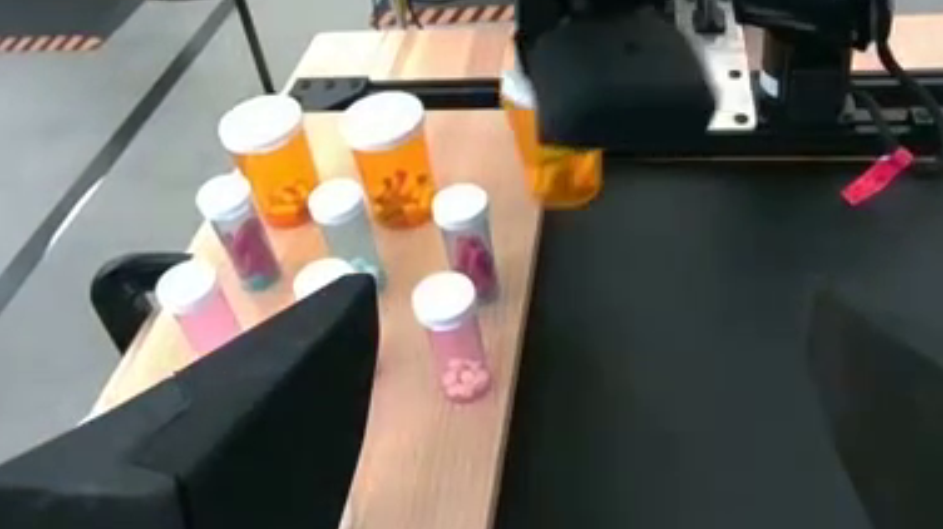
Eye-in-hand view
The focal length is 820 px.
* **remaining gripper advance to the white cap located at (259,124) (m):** 0.33
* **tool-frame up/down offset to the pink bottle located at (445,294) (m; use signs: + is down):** 0.11
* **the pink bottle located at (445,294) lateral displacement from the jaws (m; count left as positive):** 0.04
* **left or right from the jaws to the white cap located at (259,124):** left
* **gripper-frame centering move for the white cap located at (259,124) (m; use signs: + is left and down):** (0.16, 0.07)
